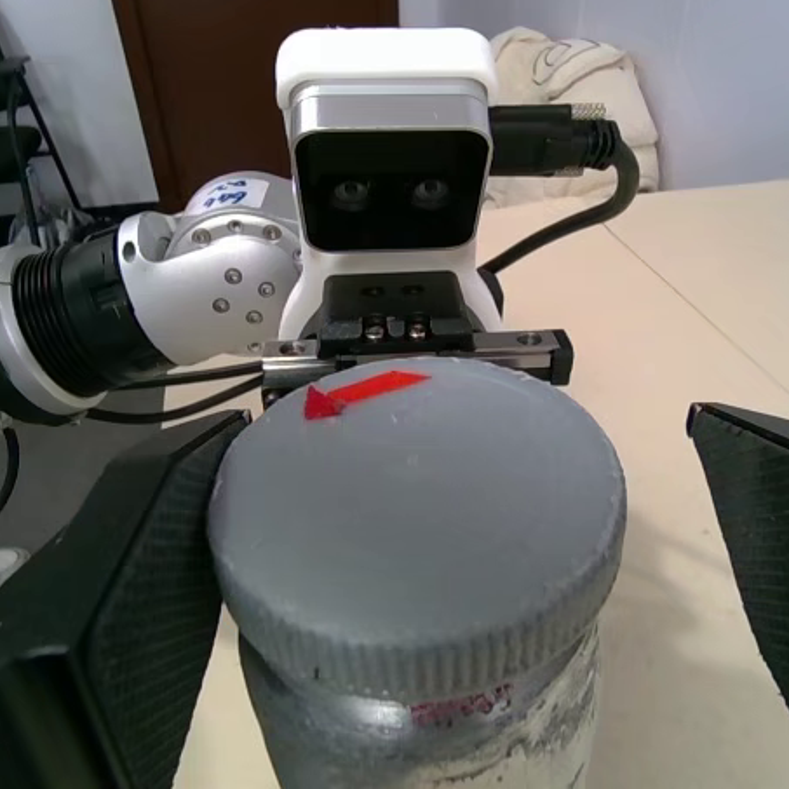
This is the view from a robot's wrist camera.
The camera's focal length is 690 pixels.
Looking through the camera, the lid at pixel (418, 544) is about 7.3 centimeters away.
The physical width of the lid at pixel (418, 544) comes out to 4.7 centimeters.
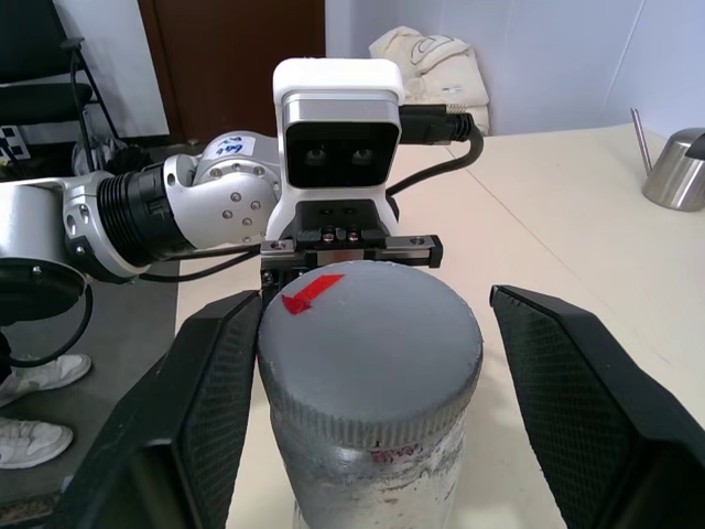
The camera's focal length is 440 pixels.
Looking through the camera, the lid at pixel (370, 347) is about 8.7 centimeters away.
